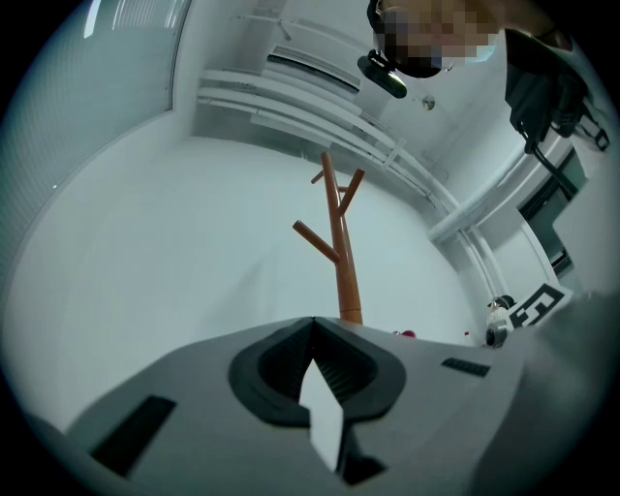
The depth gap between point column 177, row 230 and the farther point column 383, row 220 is 660mm.
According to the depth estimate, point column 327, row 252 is 225mm from the camera.
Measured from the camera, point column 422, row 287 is 894mm away.
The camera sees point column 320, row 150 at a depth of 1462mm.
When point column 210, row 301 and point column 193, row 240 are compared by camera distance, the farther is point column 193, row 240.
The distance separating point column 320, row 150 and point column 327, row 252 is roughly 1653mm.
